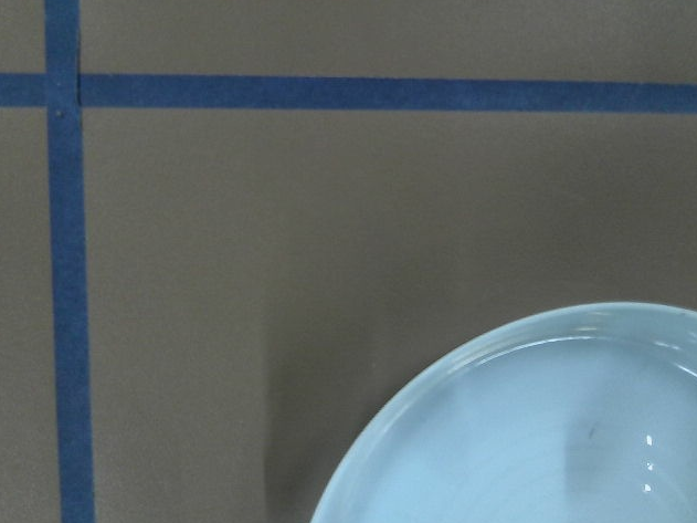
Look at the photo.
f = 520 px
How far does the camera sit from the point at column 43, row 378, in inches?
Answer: 6.5 inches
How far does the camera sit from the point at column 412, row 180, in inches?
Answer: 6.8 inches
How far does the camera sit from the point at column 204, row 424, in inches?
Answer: 6.6 inches
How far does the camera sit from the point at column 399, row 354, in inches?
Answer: 6.8 inches
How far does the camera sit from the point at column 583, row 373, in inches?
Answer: 7.1 inches
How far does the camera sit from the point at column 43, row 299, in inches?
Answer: 6.4 inches
